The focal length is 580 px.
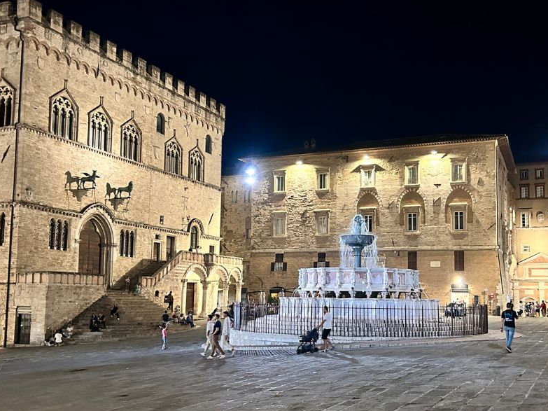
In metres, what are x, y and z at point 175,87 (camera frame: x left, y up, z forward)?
(6.74, 8.10, 40.50)

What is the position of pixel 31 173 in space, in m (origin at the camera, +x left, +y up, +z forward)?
(11.72, 1.51, 28.80)

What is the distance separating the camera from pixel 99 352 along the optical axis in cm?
2017

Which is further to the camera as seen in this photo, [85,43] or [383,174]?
[383,174]

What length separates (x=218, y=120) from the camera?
148 feet

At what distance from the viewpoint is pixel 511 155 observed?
50.7m

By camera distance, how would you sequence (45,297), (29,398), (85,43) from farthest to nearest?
(85,43) → (45,297) → (29,398)

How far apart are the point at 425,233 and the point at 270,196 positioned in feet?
42.8

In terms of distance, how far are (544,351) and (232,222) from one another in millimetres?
37598

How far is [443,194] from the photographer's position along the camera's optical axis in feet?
139

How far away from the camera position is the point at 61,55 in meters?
31.2

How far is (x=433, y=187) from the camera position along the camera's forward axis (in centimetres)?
4258

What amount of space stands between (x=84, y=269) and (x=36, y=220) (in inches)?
171

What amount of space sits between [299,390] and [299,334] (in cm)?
922

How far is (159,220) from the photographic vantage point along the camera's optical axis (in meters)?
37.7

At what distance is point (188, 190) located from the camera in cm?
4105

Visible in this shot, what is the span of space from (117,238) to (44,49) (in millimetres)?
10696

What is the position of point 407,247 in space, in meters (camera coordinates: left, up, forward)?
(-10.03, -3.15, 42.78)

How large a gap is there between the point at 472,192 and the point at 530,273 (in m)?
18.9

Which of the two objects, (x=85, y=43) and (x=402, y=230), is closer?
(x=85, y=43)

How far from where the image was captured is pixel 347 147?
153 ft

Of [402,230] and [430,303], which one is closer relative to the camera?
[430,303]

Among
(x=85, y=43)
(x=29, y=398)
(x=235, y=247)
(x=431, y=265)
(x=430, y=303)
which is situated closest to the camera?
(x=29, y=398)
